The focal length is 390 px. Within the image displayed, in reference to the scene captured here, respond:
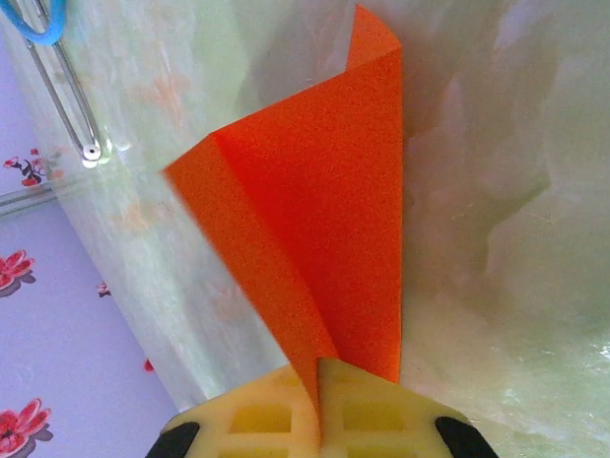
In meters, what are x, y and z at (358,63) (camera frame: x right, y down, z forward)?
(0.013, -0.040, 0.093)

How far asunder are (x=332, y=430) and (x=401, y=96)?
0.232 ft

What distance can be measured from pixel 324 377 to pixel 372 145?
5.4 cm

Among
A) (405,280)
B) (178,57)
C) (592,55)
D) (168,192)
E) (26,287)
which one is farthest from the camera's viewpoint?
(26,287)

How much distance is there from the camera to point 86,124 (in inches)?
12.31

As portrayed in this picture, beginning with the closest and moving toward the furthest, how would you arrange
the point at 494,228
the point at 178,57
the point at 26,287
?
the point at 494,228 → the point at 178,57 → the point at 26,287

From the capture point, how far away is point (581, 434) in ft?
0.294

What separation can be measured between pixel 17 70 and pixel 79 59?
306 millimetres

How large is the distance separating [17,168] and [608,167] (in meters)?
0.850

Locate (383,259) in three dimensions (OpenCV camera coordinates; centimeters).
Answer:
(2.2, 0.8, 10.5)

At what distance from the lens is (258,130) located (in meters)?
0.095

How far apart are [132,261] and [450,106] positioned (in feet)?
1.319

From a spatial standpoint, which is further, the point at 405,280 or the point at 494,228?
the point at 405,280

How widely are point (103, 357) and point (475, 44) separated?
0.793 m

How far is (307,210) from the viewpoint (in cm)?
10.1

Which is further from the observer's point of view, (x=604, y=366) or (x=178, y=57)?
(x=178, y=57)

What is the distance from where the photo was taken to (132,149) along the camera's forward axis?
0.257 meters

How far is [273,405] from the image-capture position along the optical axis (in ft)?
0.235

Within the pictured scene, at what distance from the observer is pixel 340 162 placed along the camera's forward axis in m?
0.094

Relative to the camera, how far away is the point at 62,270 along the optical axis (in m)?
0.736

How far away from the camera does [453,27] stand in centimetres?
7.5

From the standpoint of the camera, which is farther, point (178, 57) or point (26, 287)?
point (26, 287)

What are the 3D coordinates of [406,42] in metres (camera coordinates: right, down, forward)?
(0.022, -0.041, 0.083)
